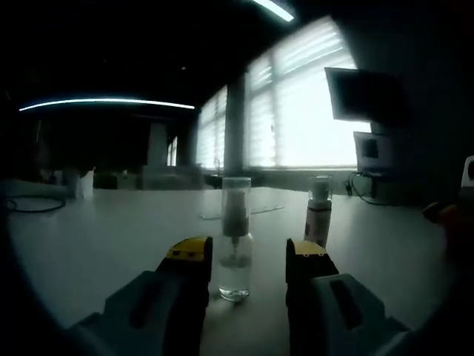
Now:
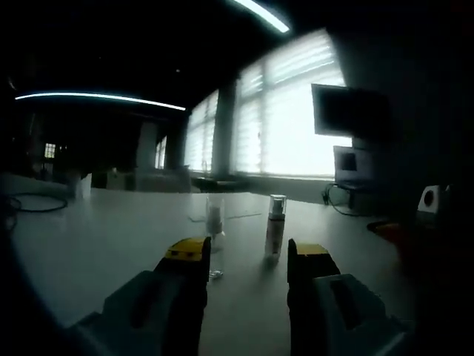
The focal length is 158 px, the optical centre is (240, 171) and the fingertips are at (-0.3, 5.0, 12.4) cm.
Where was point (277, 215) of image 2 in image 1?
[321, 203]
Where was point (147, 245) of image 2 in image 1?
[153, 246]
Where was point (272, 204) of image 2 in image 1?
[313, 188]
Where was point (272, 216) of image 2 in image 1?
[314, 205]
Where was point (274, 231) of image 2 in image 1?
[317, 225]
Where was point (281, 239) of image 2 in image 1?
[325, 234]
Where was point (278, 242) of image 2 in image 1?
[324, 238]
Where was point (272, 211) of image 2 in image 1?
[314, 197]
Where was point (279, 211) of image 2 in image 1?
[323, 198]
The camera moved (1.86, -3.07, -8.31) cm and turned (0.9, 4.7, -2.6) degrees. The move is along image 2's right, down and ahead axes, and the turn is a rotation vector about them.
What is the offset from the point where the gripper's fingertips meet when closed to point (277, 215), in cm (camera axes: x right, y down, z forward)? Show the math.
In image 1: (321, 203)
Lens distortion: too large to triangulate
Estimated depth ≈ 26.0 cm
Right of the camera ≈ 6.3 cm
Down from the camera ≈ 7.5 cm
Offset = (right, down, depth) - fingertips = (6.3, 7.5, 26.0) - (-0.3, 5.0, 12.4) = (6.6, 2.5, 13.6) cm
Would closing now pinch that exact spot? no
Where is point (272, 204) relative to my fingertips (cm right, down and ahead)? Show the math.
In image 1: (313, 188)
Lens distortion: too large to triangulate
Estimated depth ≈ 26.7 cm
Right of the camera ≈ 5.6 cm
Down from the camera ≈ 5.6 cm
Offset = (right, down, depth) - fingertips = (5.6, 5.6, 26.7) - (-0.3, 5.0, 12.4) = (5.9, 0.6, 14.3) cm
Would closing now pinch that exact spot? no
